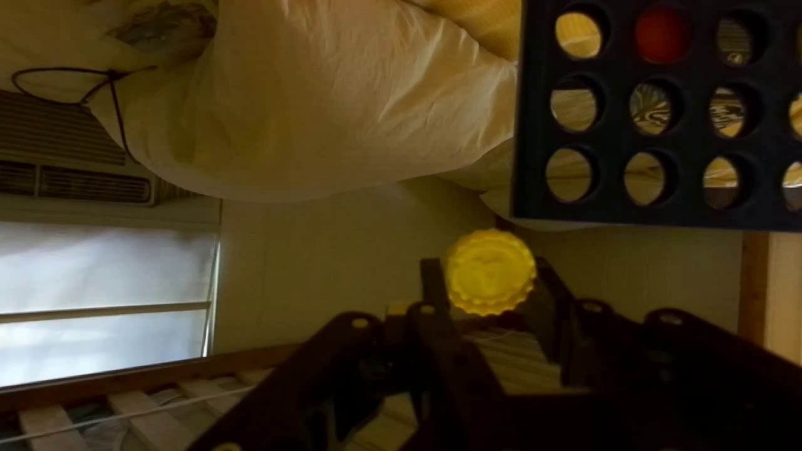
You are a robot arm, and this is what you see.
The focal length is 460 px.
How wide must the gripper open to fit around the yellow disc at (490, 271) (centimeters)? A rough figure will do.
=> Maybe 3cm.
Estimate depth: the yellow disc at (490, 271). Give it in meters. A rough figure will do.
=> It's 0.15m away.
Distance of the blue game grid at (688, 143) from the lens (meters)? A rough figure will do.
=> Its depth is about 0.20m.
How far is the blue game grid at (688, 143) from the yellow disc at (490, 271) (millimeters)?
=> Somewhere around 121mm.
